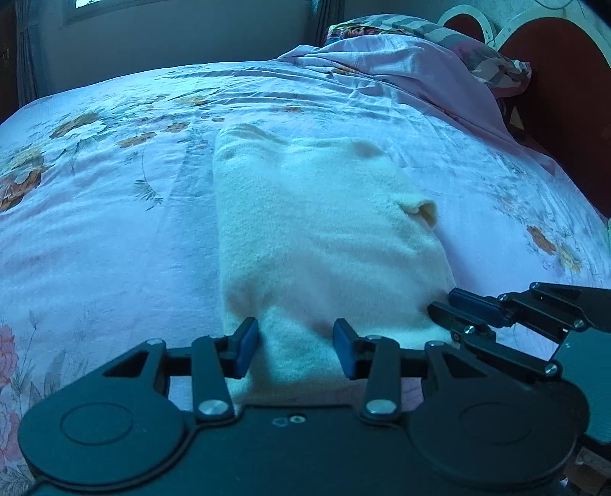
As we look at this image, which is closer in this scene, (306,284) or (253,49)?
(306,284)

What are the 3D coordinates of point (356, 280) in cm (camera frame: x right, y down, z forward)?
(3.7, 1.4, 17.8)

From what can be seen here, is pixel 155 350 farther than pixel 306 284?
No

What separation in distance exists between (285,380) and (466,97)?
843 mm

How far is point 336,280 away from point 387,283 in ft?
0.122

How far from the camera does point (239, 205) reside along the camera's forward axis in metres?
0.213

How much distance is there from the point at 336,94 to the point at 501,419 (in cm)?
69.6

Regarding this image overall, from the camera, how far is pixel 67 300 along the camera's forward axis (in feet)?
0.499

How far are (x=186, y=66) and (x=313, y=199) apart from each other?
0.978 meters

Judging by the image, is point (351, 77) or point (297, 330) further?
point (351, 77)

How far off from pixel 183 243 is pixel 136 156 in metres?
0.189

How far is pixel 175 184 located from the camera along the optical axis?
10.59 inches

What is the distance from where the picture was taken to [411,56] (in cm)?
58.4

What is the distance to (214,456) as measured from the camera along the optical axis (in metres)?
0.045

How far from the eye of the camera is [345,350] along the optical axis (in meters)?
0.114

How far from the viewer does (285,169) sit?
26.2 cm

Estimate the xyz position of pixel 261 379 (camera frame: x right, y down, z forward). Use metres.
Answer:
(-0.019, 0.061, 0.133)

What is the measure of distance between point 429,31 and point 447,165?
684mm

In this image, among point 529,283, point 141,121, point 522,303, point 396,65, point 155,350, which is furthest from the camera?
point 396,65

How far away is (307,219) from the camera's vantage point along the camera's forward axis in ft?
0.685

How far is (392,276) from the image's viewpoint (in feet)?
0.614

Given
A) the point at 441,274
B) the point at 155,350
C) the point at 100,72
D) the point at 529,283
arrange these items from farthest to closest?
1. the point at 100,72
2. the point at 529,283
3. the point at 441,274
4. the point at 155,350

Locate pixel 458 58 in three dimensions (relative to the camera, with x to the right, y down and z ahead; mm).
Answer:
(465, -580, 573)
